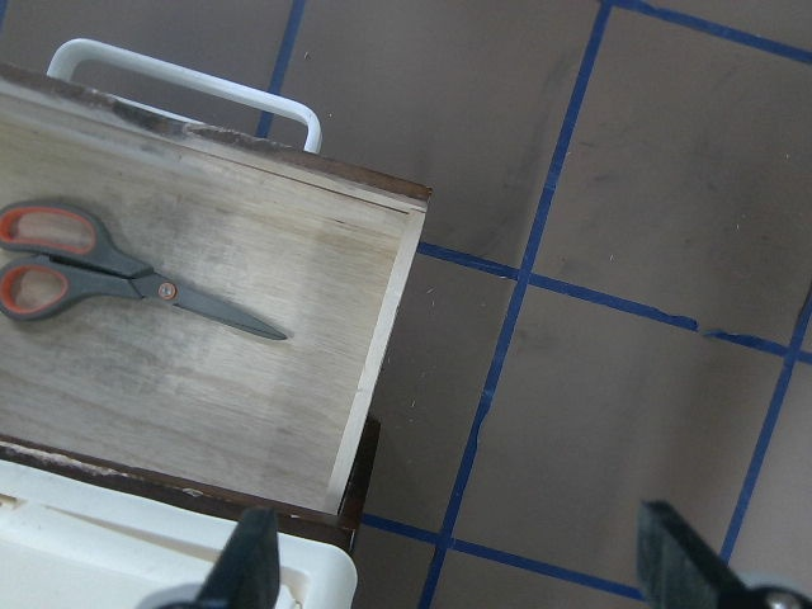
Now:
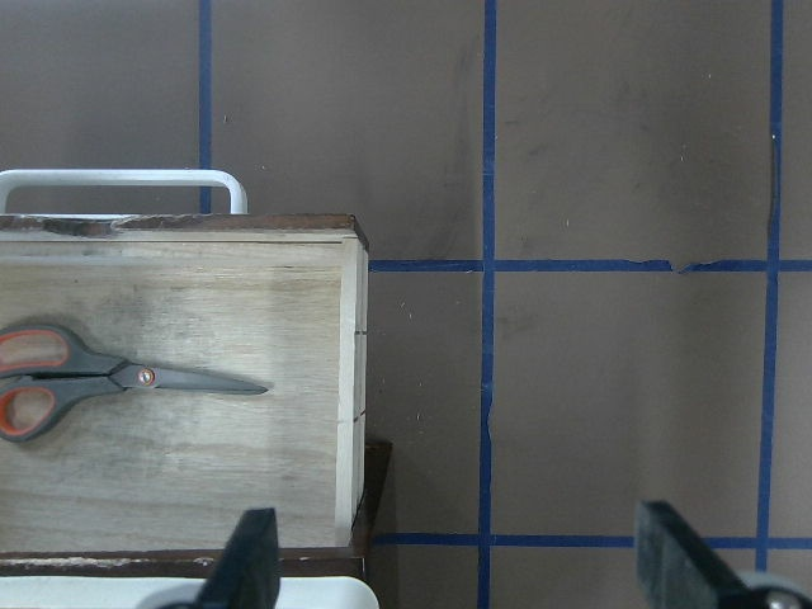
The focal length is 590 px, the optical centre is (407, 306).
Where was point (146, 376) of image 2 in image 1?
[168, 290]
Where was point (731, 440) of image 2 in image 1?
[704, 509]
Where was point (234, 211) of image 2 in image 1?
[308, 149]
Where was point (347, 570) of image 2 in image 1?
[335, 539]
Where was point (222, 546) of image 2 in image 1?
[198, 480]
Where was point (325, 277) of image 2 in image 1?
[374, 242]
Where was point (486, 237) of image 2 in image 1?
[529, 249]
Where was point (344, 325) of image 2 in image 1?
[388, 296]
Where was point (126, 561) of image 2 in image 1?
[112, 472]
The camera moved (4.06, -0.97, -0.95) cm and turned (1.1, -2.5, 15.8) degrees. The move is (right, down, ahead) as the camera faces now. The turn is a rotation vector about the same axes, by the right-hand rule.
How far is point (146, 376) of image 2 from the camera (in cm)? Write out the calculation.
Match in image 1: (168, 290)
Lens distortion: small
Corrected for the turn = (168, 290) rotated by (-1.1, 2.5, -15.8) degrees = (203, 363)
Disparity in x = 203 - 146 = 57 px
Pixels from centre = 203 - 407 = -204 px
Depth = (focal length * move right - pixels from centre * move ahead) / disparity = (590 * 4.06 - (-204) * (-0.95)) / 57 = (2395.4 - 193.8) / 57 = 2201.6 / 57 = 38.6 cm
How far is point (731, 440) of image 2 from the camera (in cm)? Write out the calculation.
Match in image 1: (704, 509)
Lens distortion: small
Corrected for the turn = (704, 509) rotated by (-1.1, 2.5, -15.8) degrees = (786, 432)
Disparity in x = 786 - 731 = 55 px
Pixels from centre = 786 - 407 = 379 px
Depth = (focal length * move right - pixels from centre * move ahead) / disparity = (590 * 4.06 - 379 * (-0.95)) / 55 = (2395.4 - (-360.05)) / 55 = 2755.45 / 55 = 50.1 cm
